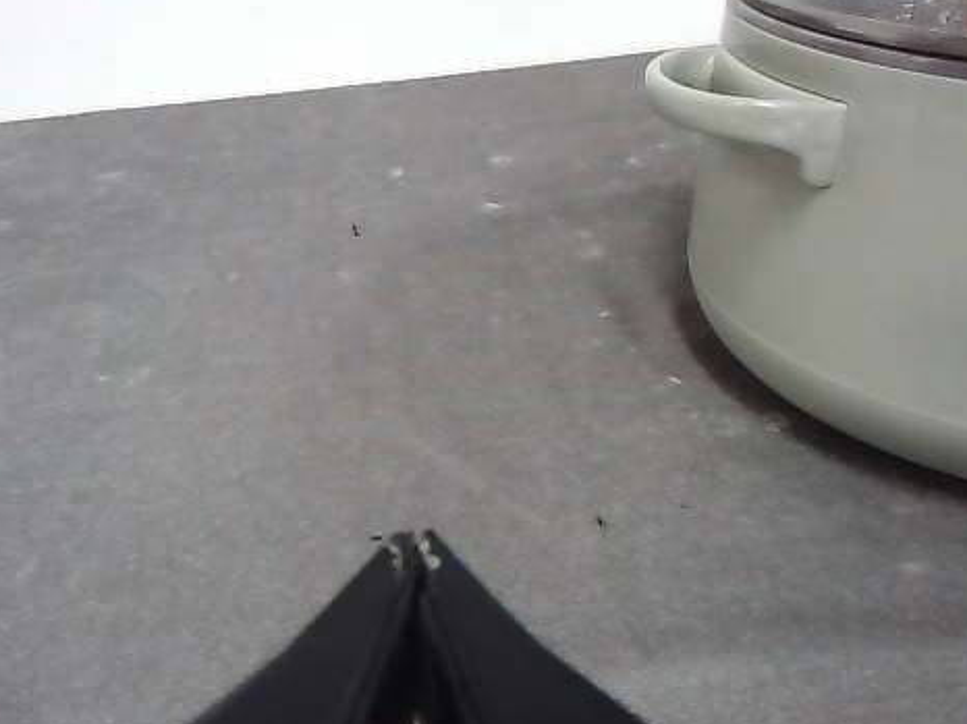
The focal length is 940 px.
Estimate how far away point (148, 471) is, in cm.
34.9
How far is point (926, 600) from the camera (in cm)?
26.7
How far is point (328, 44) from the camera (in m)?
0.742
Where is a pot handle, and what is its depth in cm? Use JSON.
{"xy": [783, 117], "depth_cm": 26.5}
